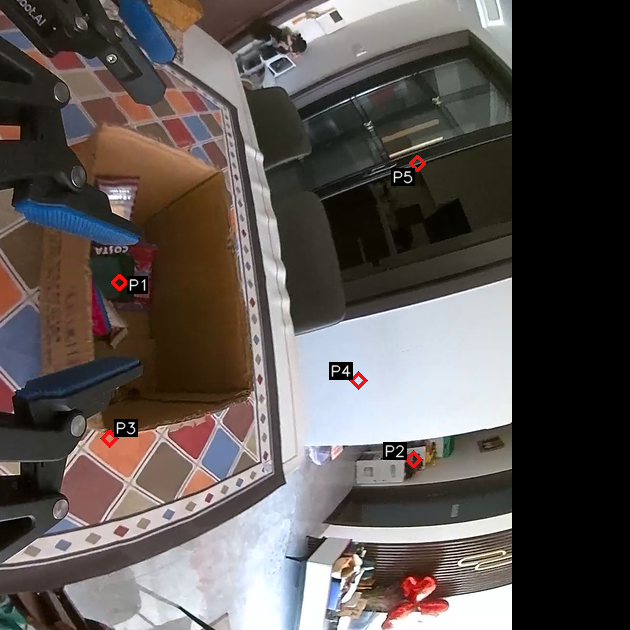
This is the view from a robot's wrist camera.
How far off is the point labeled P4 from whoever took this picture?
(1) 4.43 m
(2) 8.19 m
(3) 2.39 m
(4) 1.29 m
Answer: 4
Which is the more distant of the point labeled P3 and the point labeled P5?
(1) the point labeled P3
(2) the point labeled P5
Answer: 2
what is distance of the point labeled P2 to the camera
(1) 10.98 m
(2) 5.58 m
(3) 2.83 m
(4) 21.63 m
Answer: 3
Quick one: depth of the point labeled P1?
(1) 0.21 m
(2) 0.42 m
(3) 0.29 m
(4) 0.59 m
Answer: 3
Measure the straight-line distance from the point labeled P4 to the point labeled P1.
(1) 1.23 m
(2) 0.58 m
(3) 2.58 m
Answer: 1
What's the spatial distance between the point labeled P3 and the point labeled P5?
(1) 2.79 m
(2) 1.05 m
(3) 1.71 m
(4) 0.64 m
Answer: 3
